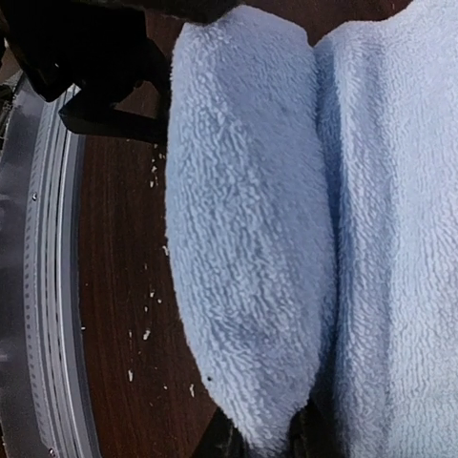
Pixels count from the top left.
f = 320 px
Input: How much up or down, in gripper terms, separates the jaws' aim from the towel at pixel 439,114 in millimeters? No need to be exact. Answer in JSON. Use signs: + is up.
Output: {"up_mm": 85}
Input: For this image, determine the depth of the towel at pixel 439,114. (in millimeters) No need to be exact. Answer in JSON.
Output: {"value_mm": 77}
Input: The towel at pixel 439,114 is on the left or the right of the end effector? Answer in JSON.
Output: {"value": "right"}
